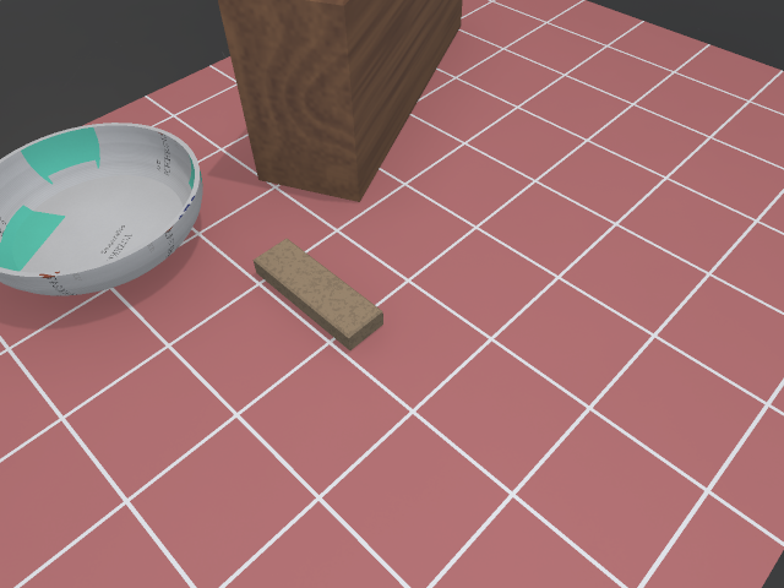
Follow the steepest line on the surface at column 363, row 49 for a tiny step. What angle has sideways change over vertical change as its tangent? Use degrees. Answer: 0
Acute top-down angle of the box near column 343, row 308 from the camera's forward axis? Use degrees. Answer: 44
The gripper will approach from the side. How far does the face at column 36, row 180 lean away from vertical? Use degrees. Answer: 34
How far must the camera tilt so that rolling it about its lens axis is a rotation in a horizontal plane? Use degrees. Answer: 41
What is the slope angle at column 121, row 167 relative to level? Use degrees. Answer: 44
